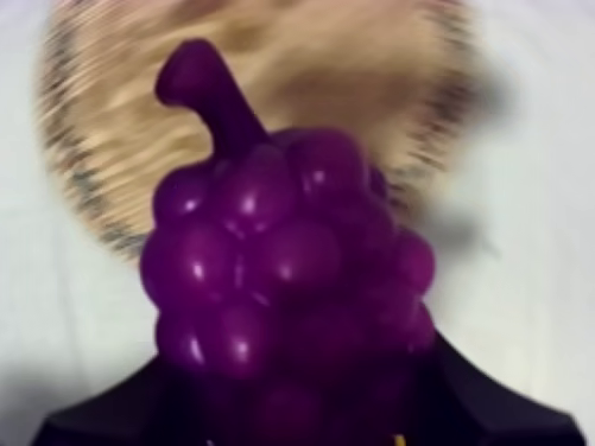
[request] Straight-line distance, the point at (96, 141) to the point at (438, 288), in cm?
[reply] Straight line: 25.1 cm.
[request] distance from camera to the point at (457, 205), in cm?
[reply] Close to 28.9 cm.
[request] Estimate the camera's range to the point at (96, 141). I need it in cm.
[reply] It's about 29.1 cm away.
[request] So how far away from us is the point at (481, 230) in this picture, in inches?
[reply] Somewhere near 11.4 in.
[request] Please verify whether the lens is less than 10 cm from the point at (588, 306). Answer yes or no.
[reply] no
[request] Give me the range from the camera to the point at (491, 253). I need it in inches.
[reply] About 11.4 in.
